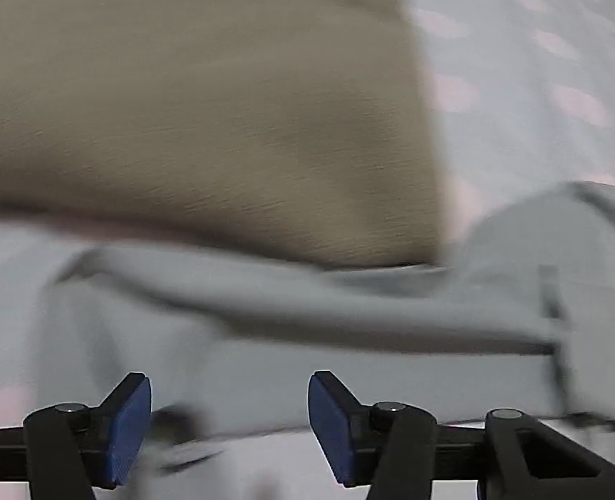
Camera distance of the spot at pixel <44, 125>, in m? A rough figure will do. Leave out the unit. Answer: 0.24
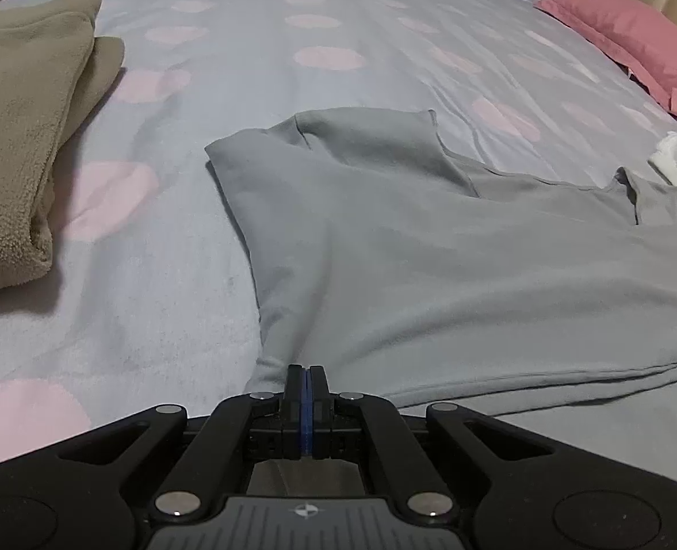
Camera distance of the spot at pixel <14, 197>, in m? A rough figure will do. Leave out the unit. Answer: 0.14
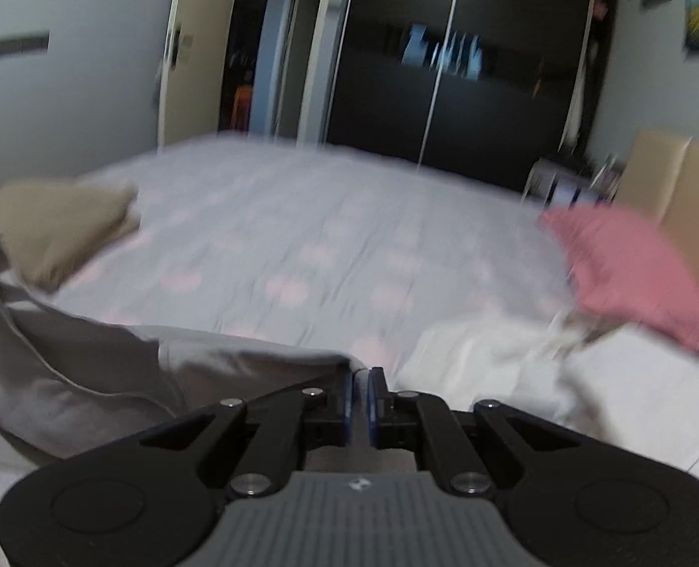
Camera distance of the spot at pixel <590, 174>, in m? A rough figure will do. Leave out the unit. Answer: 1.87
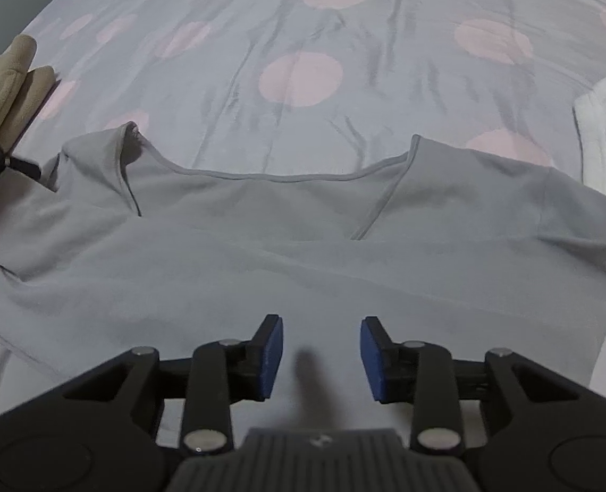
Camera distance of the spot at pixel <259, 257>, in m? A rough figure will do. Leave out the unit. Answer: 0.24
